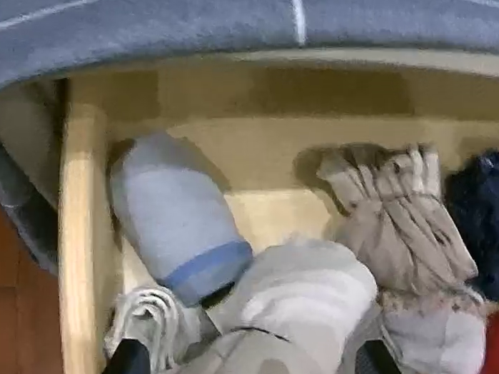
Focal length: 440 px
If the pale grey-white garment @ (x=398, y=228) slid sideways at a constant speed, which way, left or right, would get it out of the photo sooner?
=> right
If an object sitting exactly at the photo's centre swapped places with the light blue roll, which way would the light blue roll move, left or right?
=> right
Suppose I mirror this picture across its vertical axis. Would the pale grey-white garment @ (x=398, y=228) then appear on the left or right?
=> left
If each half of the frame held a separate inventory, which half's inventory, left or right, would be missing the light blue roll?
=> right
